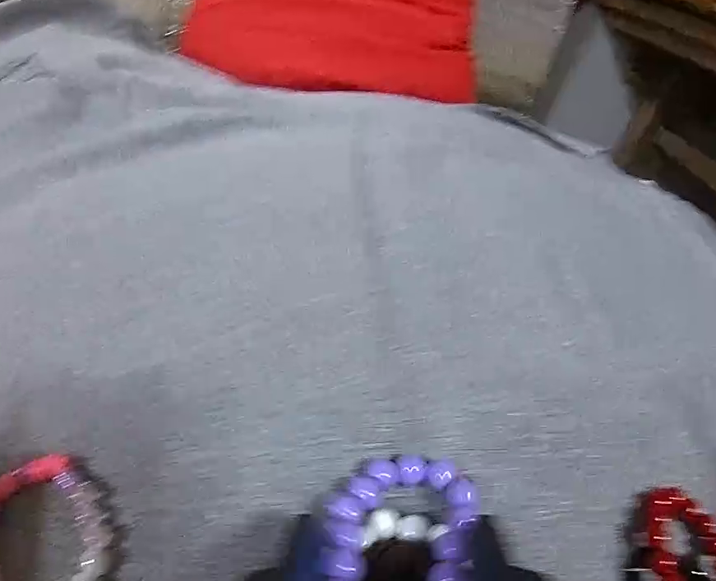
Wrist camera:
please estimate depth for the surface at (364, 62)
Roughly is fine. About 601 mm
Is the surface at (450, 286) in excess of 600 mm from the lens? No
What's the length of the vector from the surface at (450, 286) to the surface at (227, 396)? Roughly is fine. About 122 mm
